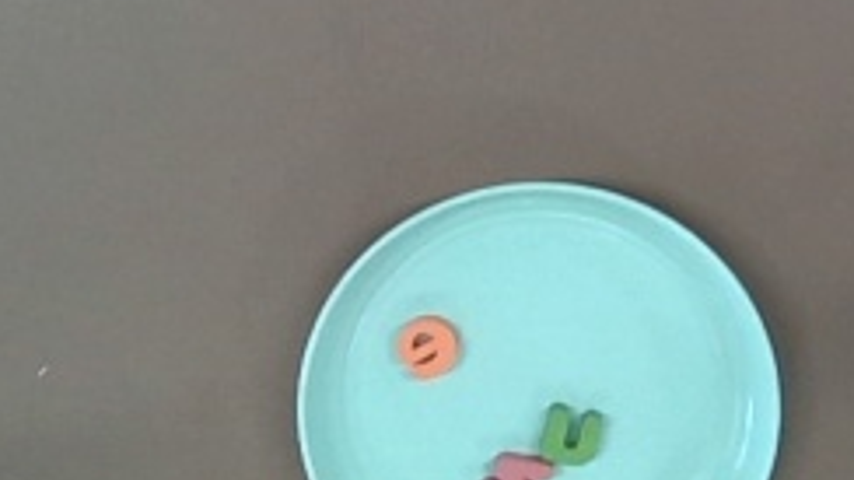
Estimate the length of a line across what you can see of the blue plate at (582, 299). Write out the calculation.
True span ≈ 19.8 cm
Opposite edges: (299, 409), (778, 409)
Apparent span = 778 − 299 = 479 px
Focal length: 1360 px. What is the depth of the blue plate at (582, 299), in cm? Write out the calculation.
Depth = focal length × true span ÷ apparent span = 1360 × 19.8 ÷ 479 = 56.2 cm
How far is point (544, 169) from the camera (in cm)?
56.3
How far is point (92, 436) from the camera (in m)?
0.587
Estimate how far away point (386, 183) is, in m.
0.565
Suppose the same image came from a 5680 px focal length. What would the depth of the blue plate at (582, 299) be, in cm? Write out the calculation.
Depth = focal length × true span ÷ apparent span = 5680 × 19.8 ÷ 479 = 234.8 cm
